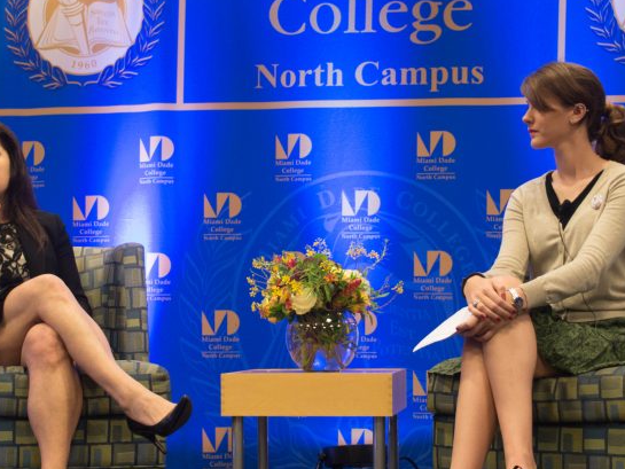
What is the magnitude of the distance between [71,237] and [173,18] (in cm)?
98

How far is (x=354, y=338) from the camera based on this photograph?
384 centimetres

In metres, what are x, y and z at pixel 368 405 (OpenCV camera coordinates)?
(0.15, 0.45, 3.30)

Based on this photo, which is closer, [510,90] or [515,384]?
[515,384]

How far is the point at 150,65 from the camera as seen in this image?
5108 mm

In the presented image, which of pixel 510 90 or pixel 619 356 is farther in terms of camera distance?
pixel 510 90

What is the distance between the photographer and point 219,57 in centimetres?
506

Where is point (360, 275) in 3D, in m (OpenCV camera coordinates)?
(0.14, 0.12, 3.56)

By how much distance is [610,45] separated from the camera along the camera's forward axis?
15.8 ft

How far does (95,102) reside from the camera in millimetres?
5142

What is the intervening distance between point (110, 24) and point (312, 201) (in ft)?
3.65

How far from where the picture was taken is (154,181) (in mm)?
5051

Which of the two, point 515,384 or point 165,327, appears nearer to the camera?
point 515,384

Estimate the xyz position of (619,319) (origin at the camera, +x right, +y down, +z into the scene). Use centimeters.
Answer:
(79, 22, 324)

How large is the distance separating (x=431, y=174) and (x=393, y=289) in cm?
47

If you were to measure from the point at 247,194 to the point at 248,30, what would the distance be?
661 mm

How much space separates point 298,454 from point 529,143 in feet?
4.91

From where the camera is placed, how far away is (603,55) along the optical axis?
4835 mm

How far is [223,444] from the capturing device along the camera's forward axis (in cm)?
497

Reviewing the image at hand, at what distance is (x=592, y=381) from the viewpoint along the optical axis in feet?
9.84

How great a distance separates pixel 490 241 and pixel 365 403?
171 centimetres
